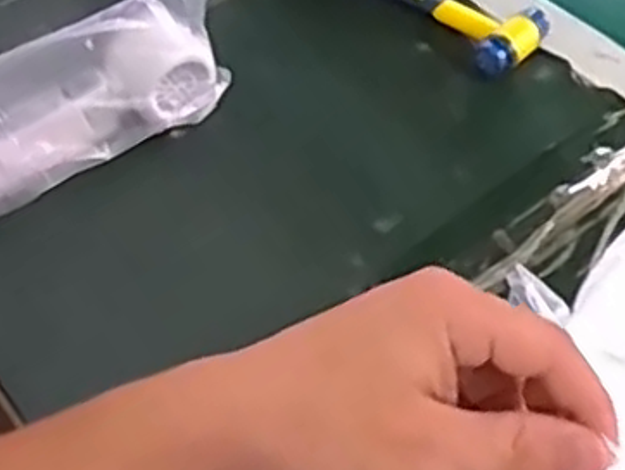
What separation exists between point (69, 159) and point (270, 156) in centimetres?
13.4

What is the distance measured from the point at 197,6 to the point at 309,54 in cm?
9.6

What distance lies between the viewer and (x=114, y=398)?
13.90 inches

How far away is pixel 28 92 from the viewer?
1.916 feet

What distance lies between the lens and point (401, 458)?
316 millimetres

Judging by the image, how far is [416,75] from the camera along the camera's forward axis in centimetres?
65.5

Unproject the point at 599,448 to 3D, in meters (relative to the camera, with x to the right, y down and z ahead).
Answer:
(0.088, 0.065, 0.326)

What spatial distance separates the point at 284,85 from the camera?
67.5cm

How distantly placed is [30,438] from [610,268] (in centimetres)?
28.5

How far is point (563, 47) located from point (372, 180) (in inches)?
6.28

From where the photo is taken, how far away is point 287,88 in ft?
2.211

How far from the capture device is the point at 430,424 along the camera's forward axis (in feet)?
1.028

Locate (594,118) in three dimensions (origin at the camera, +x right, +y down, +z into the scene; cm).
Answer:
(17.3, -7.2, 64.0)

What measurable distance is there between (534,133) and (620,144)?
51 millimetres

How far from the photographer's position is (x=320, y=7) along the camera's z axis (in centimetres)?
70.9

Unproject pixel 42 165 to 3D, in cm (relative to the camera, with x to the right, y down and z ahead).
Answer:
(-15.5, -4.0, 58.1)

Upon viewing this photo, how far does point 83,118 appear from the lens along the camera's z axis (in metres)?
0.612

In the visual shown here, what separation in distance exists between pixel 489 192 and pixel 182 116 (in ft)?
0.639
